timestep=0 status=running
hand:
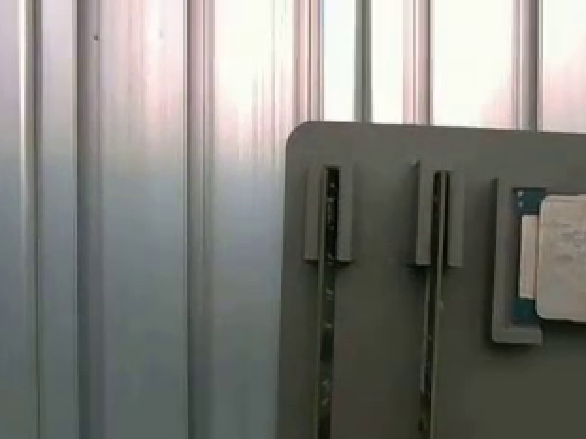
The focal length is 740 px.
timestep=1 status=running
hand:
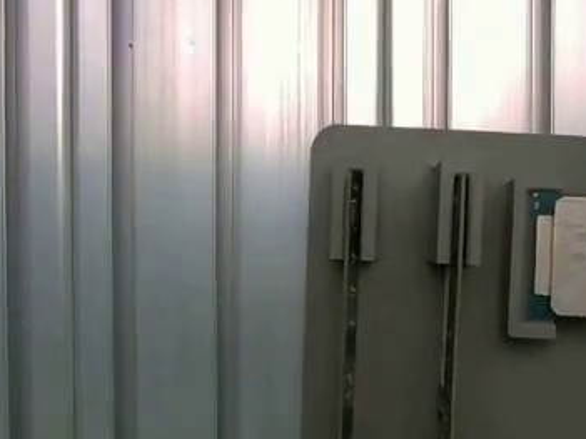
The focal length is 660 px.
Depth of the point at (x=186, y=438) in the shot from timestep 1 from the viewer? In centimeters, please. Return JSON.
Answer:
{"result_cm": 25.2}
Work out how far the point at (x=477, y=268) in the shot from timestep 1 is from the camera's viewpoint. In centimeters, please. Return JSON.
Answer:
{"result_cm": 23.8}
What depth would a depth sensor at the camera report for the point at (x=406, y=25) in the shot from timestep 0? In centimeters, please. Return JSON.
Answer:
{"result_cm": 27.6}
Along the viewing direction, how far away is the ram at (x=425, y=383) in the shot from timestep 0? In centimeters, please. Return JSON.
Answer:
{"result_cm": 24.6}
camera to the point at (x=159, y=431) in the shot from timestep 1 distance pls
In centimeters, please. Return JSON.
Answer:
{"result_cm": 25.3}
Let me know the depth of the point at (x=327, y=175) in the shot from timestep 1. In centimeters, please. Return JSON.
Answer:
{"result_cm": 24.7}
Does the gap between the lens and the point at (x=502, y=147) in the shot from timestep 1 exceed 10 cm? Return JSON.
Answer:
{"result": true}
